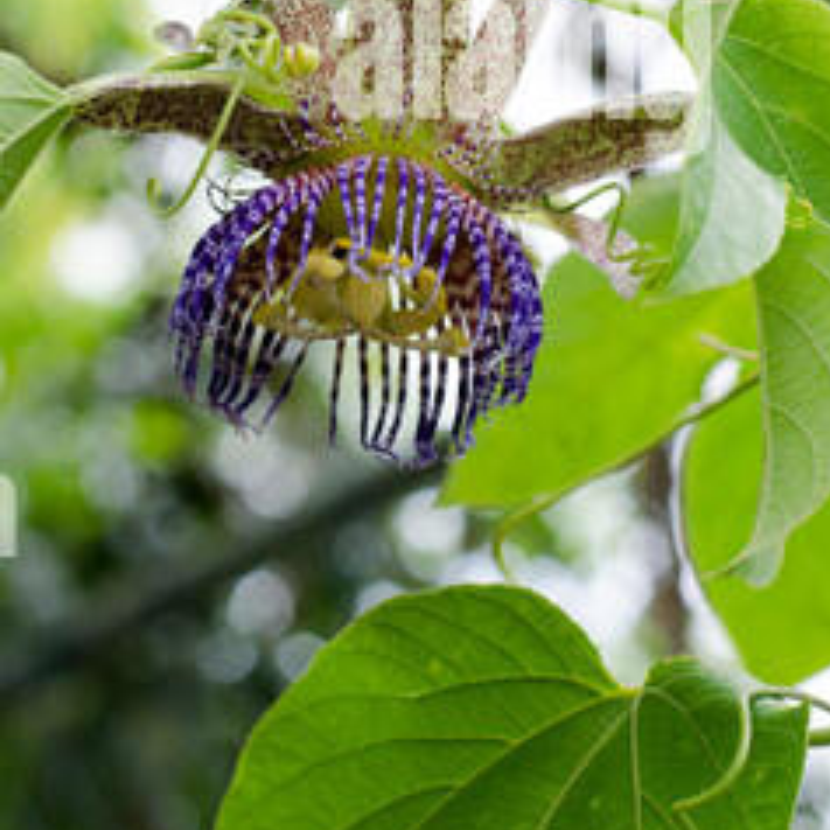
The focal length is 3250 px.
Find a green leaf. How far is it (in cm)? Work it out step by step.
Location: (509, 747)
Edges: (250, 740), (803, 754)
Apparent size = √((803 - 250)² + (754 - 740)²) = 553 px
Real size ≈ 8.8 cm
Depth = focal length × real size / apparent size = 3250 × 8.8 / 553 = 51.7 cm
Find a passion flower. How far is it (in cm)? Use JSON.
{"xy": [390, 187], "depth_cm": 45.5}
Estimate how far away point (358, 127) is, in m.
0.457
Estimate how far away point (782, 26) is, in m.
0.471
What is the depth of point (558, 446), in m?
0.616
